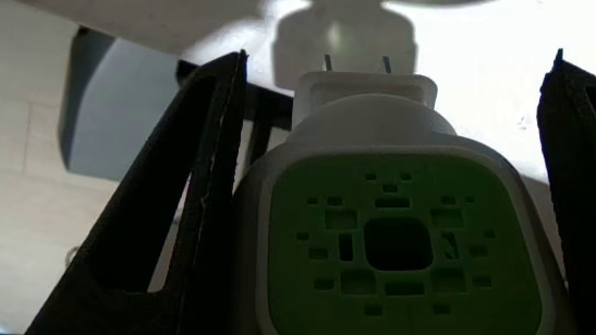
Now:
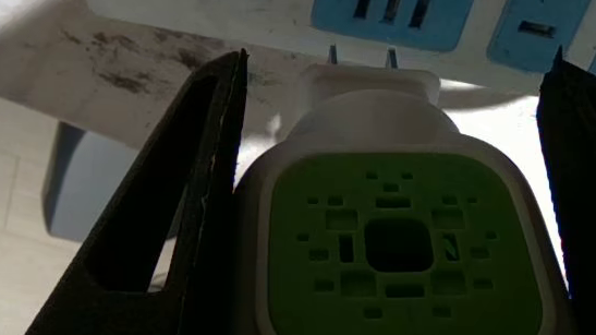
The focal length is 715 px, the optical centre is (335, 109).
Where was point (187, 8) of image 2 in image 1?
out of view
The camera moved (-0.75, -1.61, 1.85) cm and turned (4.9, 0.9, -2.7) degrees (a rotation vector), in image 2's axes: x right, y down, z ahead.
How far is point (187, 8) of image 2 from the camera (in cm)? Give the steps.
Same point in image 1: out of view, so can't triangulate
Depth: about 16.2 cm
